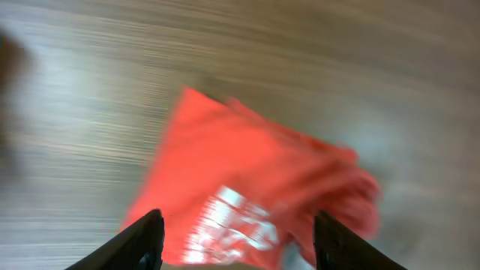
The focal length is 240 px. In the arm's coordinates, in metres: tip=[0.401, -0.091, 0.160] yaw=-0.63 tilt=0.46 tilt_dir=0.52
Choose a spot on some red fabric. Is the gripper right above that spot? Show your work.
Red fabric: pixel (232, 156)
Where the gripper would land: (207, 160)
Gap right in the image ≈ 0.028 m
Gap up in the image ≈ 0.004 m
Image right, in the arm's axes = (cos(yaw), sin(yaw)) = (cos(-0.63), sin(-0.63)) = (0.808, -0.589)
Image up, in the arm's axes = (-sin(yaw), cos(yaw)) = (0.589, 0.808)
Move = gap right × image right + gap up × image up = 0.028 × (0.808, -0.589) + 0.004 × (0.589, 0.808) = (0.025, -0.013) m
New position = tip + move = (0.401, -0.091) + (0.025, -0.013) = (0.426, -0.104) m
Distance to move = √(0.025² + (-0.013)²) = 0.028 m
Lined up (within 0.02 m)? 0.028 ≥ 0.02, so no
